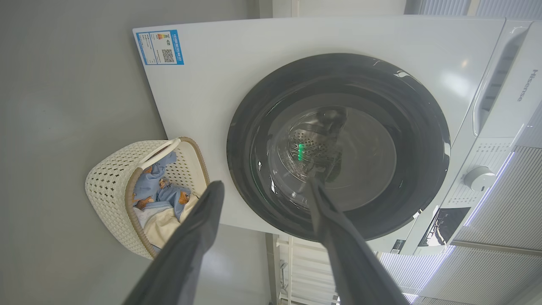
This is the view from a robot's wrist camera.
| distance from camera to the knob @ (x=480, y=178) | 16.3in |
